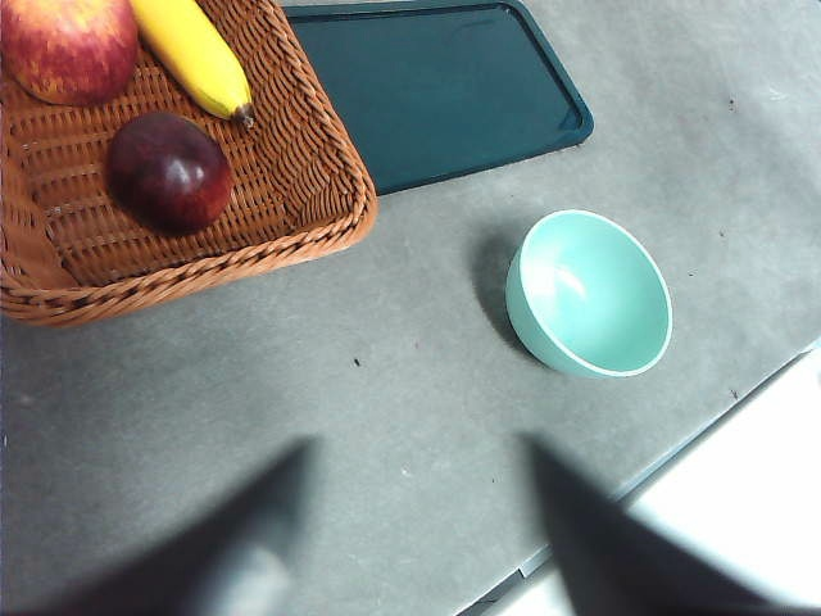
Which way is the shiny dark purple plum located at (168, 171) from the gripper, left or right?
left
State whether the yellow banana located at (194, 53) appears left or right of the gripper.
left
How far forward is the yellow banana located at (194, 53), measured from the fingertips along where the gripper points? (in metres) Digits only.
0.266
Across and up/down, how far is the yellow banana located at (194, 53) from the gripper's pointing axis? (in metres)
left: 0.133; up: 0.091
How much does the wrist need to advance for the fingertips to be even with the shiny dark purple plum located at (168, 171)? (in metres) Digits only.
0.191
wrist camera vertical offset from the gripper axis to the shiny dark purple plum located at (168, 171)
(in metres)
up: 0.033
